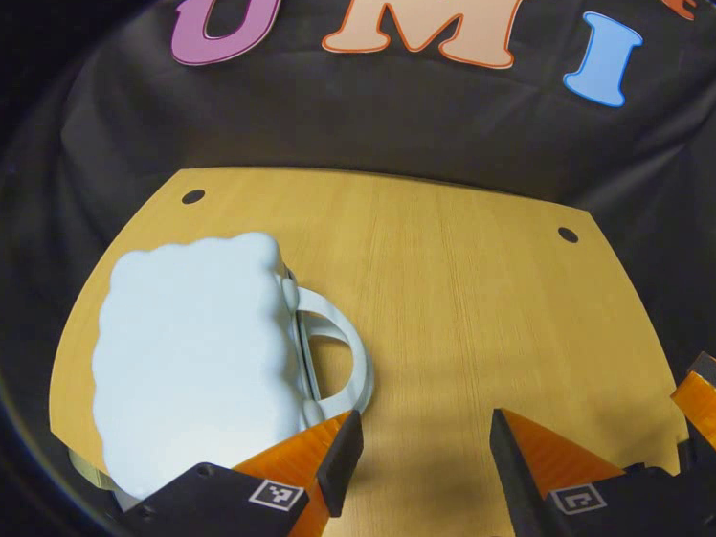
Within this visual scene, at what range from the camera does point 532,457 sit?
0.245 feet

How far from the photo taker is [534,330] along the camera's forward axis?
38.8cm

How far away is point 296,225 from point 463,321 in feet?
1.115

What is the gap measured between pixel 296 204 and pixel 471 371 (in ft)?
1.511

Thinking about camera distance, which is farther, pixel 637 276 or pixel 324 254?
pixel 637 276

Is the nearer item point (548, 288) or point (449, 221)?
point (548, 288)

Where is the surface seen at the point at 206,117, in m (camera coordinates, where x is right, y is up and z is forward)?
(-0.366, 0.382, 0.552)

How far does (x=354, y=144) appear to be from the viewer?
0.599 meters

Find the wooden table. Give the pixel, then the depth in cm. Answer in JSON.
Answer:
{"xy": [481, 324], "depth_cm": 39.6}

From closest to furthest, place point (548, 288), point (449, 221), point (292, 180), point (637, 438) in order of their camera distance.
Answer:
point (637, 438), point (548, 288), point (449, 221), point (292, 180)

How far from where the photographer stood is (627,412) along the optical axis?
268 mm

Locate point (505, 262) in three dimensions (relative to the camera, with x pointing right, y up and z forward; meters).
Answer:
(0.255, 0.014, 0.488)

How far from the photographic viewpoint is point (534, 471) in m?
0.065

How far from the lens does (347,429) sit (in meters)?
0.118

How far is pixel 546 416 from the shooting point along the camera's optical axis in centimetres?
28.9

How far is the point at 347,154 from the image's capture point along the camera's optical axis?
2.043 ft

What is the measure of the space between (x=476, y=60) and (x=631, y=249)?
0.680m

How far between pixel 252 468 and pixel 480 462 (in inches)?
11.56
